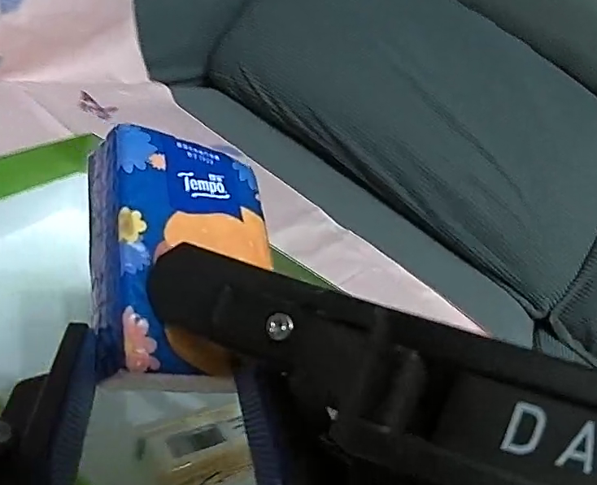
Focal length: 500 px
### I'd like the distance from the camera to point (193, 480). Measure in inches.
about 8 in

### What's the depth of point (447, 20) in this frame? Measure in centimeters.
about 74 cm

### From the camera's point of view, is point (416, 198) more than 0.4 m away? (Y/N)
Y

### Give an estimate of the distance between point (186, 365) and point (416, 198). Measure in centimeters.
about 62 cm

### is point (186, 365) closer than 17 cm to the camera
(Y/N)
Y

